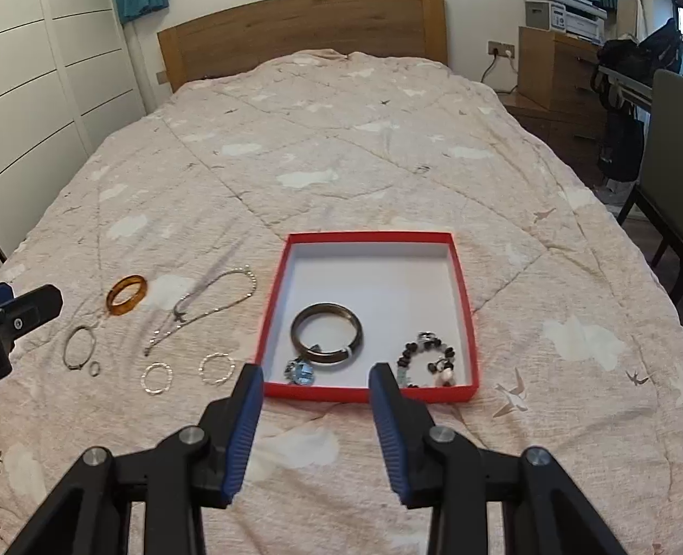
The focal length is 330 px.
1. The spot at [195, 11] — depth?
1.293 m
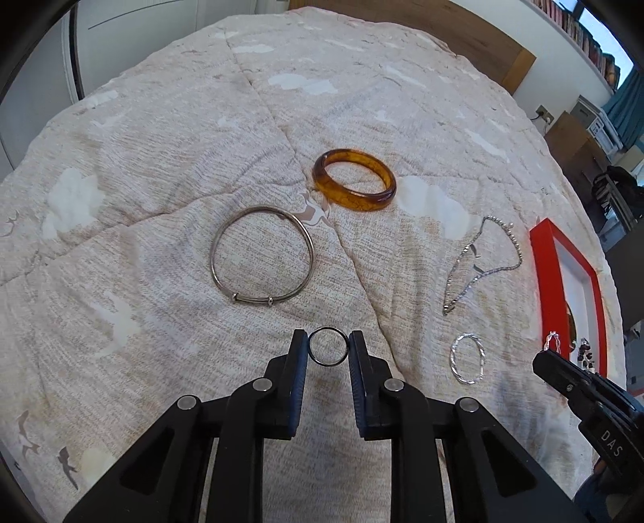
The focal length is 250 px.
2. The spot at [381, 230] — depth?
0.184 m
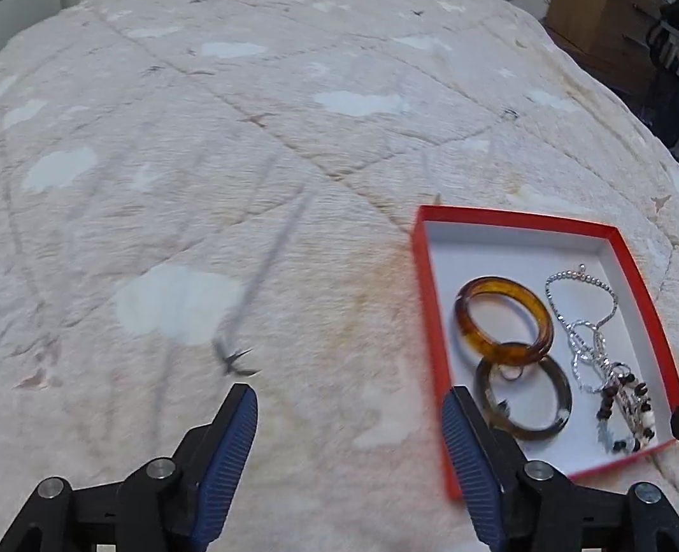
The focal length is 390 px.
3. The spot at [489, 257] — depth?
0.311 m
